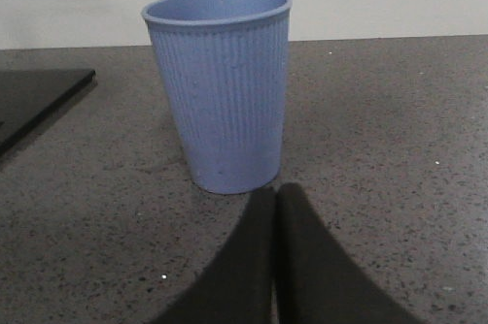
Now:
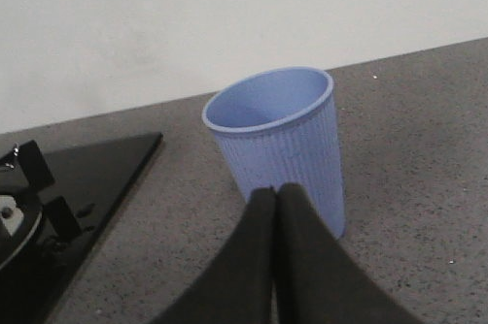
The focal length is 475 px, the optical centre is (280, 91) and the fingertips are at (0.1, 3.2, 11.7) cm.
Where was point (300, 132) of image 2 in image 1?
[249, 39]
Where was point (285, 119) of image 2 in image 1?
[234, 19]
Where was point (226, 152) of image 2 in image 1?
[162, 53]
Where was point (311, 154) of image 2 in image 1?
[256, 71]
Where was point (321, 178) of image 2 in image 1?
[262, 104]
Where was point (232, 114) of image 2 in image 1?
[175, 12]
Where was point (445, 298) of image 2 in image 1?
[377, 242]
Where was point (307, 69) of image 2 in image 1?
out of view
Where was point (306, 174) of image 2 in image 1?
[247, 93]
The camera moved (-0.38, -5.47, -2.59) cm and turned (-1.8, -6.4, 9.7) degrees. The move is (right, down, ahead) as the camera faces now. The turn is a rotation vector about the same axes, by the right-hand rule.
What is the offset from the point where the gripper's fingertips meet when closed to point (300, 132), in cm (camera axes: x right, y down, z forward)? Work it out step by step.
Match in image 1: (249, 39)
Lens distortion: small
Without the rotation = (249, 39) rotated by (1.8, 6.4, -9.7) degrees = (292, 26)
Parallax in y = 26 - 132 = -106 px
Pixels from centre = 26 - 91 = -65 px
Depth = (focal length * move down - pixels from centre * move ahead) / parallax = (475 * (-5.47) - (-65) * (-2.59)) / (-106) = (-2598.25 - 168.35) / (-106) = -2766.6 / (-106) = 26.1 cm
Right of the camera = (x - centre x) * depth / focal length = (300 - 280) * 26.1 / 475 = 1.1 cm
Down from the camera = (y - centre y) * depth / focal length = (132 - 91) * 26.1 / 475 = 2.3 cm
From the fingertips = (right, down, depth) - fingertips = (1.1, 2.3, 26.1) - (0.1, 3.2, 11.7) = (1.0, -0.9, 14.4) cm
Between the fingers? no
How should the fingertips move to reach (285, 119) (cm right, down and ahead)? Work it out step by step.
Match in image 1: (234, 19)
Lens distortion: small
Without the rotation = (234, 19) rotated by (1.8, 6.4, -9.7) degrees = (274, 9)
Parallax in y = 9 - 119 = -110 px
Pixels from centre = 9 - 91 = -82 px
Depth = (focal length * move down - pixels from centre * move ahead) / parallax = (475 * (-5.47) - (-82) * (-2.59)) / (-110) = (-2598.25 - 212.38) / (-110) = -2810.63 / (-110) = 25.6 cm
Right of the camera = (x - centre x) * depth / focal length = (285 - 280) * 25.6 / 475 = 0.3 cm
Down from the camera = (y - centre y) * depth / focal length = (119 - 91) * 25.6 / 475 = 1.5 cm
From the fingertips = (right, down, depth) - fingertips = (0.3, 1.5, 25.6) - (0.1, 3.2, 11.7) = (0.2, -1.7, 13.9) cm
Between the fingers? no
